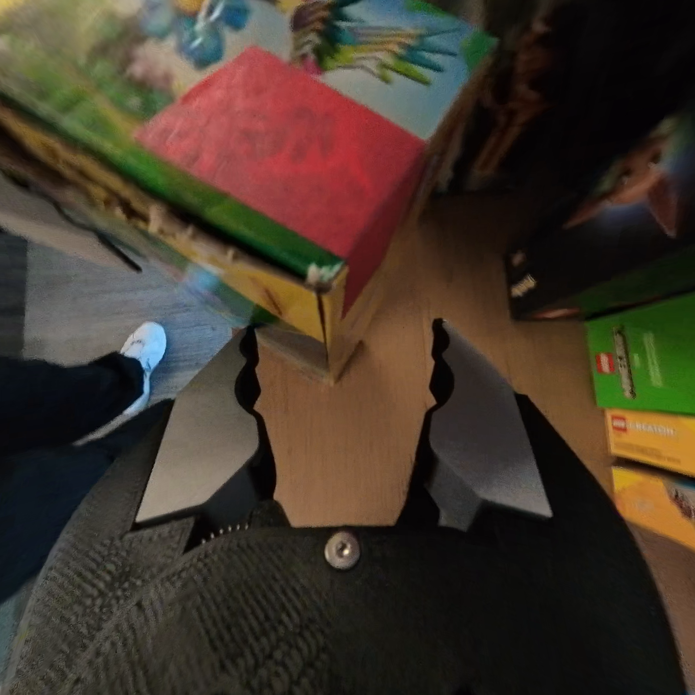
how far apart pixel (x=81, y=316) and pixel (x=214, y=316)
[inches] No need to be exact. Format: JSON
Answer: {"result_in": 18}
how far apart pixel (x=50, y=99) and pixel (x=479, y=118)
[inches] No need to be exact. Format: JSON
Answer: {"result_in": 11}
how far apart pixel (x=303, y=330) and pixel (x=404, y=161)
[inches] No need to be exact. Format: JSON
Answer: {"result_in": 2}
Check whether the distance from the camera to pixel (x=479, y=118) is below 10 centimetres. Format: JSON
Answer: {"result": false}
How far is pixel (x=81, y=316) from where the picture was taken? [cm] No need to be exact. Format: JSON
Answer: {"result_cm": 98}
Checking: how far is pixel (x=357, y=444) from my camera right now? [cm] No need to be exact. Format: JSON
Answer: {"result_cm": 30}
